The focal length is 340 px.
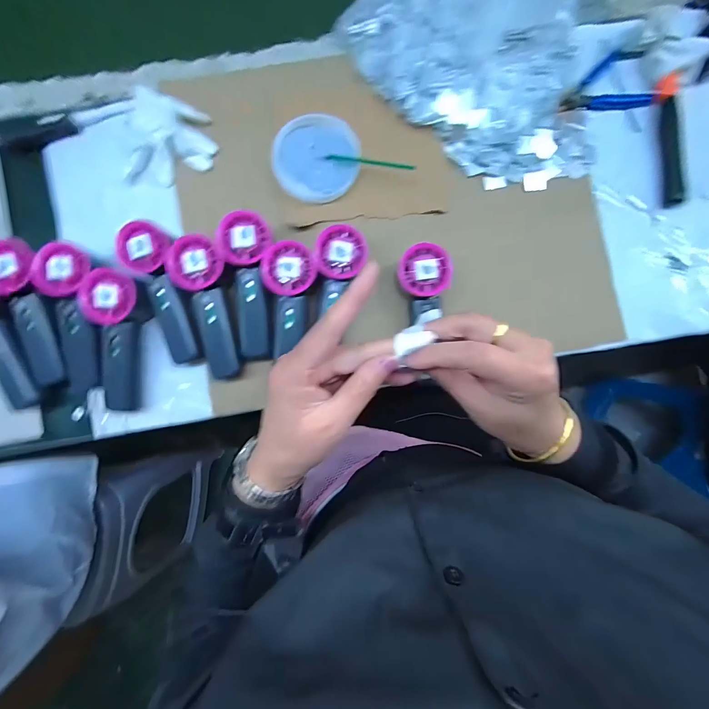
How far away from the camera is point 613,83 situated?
43.8 centimetres

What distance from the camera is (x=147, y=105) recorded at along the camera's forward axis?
39.3cm

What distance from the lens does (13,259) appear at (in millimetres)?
365

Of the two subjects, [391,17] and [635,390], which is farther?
[635,390]

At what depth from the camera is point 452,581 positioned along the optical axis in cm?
19.9

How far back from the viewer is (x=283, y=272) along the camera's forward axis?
0.36 metres

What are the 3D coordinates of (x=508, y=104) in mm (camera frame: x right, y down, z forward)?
(180, -292, 400)

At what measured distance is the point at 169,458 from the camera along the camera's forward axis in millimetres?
974

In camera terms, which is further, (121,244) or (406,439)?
(406,439)

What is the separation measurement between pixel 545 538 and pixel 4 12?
3.621 ft

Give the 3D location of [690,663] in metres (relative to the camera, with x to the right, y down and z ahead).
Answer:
(0.149, 0.137, 0.151)

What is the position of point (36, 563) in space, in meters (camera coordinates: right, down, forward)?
(-0.484, 0.318, 0.520)

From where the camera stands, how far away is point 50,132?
414 mm

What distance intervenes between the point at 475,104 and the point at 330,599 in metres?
0.50

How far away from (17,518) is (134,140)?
1.897 feet

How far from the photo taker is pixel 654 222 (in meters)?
0.43

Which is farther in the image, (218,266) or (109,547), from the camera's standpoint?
(109,547)

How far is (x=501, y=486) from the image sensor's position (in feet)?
0.83

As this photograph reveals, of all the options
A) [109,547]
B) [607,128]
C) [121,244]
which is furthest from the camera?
[109,547]

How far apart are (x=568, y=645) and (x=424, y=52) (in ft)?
1.79

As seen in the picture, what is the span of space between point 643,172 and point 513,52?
0.22 m

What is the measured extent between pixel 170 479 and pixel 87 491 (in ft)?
0.84

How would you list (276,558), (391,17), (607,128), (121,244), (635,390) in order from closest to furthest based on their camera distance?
(276,558) < (121,244) < (391,17) < (607,128) < (635,390)
